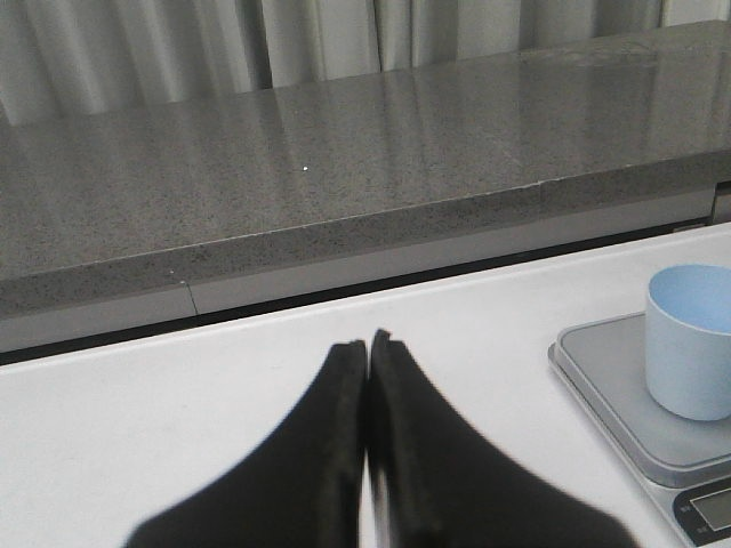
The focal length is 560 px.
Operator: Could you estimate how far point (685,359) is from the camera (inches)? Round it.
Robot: 13 in
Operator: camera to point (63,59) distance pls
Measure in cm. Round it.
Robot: 99 cm
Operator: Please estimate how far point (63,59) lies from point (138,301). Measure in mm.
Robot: 657 mm
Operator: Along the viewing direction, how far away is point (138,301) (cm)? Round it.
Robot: 56 cm
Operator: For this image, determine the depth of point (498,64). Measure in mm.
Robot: 1045 mm
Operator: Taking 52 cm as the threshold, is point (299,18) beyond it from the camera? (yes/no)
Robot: yes
